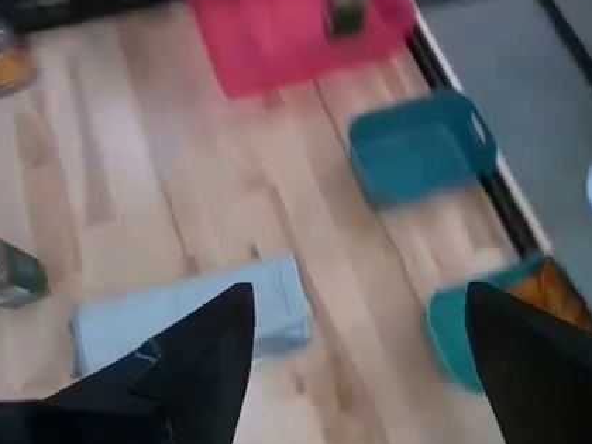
Input: Which is nearest the camera out of point (x=409, y=37) and point (x=11, y=279)?
A: point (x=409, y=37) B: point (x=11, y=279)
Output: B
Input: Need depth of point (x=251, y=433) from the camera.
A: 833 millimeters B: 228 millimeters C: 435 millimeters D: 119 millimeters
Output: C
Input: Could you estimate how far point (x=568, y=344) is from the camera?
A: 46 millimeters B: 20 millimeters C: 71 millimeters D: 30 millimeters
Output: C
Input: If you measured from the camera, would point (x=533, y=100) or point (x=140, y=186) be closer?
A: point (x=533, y=100) B: point (x=140, y=186)
Output: B
Input: At what distance from the camera does point (x=21, y=371) appear?
A: 964 millimeters B: 454 millimeters
Output: B
